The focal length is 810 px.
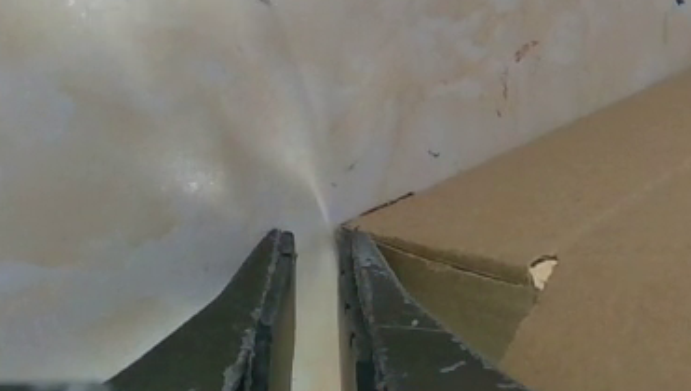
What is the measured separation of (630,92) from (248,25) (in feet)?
0.374

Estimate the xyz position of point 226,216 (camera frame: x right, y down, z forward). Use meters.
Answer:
(-0.022, 0.004, 0.147)

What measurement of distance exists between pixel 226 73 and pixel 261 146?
0.015 m

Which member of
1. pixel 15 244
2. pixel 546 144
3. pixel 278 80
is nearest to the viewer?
pixel 15 244

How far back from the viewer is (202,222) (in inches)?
5.65

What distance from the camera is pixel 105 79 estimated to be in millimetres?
129

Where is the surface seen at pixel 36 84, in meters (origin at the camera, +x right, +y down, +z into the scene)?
(-0.048, -0.017, 0.123)

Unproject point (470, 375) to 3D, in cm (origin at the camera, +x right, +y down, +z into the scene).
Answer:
(1.3, 1.9, 8.5)

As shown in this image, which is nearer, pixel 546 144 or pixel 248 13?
pixel 248 13

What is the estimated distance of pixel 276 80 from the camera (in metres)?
0.148

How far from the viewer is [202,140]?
14.1cm

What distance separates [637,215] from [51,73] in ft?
0.324

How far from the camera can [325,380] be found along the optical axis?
16.6 centimetres

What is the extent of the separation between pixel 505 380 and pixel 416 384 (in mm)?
10

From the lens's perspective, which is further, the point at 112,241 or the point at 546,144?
the point at 546,144

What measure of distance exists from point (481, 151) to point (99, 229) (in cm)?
8.8

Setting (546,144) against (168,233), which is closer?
(168,233)

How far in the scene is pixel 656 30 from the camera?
0.214 m

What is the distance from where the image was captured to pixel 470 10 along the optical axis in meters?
0.174

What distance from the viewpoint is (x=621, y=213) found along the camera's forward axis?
0.140 m

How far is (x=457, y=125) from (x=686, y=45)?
0.087 metres

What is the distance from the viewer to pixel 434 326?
9.9cm

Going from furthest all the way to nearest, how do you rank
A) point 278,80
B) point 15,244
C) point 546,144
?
1. point 546,144
2. point 278,80
3. point 15,244
